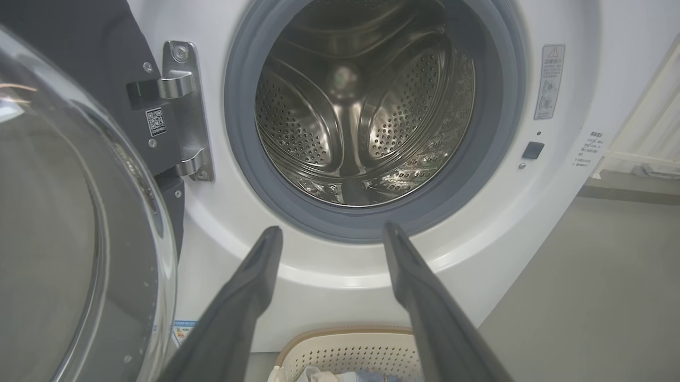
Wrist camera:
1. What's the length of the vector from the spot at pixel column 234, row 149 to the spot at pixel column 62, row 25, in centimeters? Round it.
16 cm.
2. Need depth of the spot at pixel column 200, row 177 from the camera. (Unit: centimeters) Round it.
29 cm.
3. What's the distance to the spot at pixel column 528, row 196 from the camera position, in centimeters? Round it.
36 cm.
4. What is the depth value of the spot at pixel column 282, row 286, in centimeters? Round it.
38 cm.
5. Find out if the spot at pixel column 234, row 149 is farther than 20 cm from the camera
Yes.
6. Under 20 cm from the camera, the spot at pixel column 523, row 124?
No.
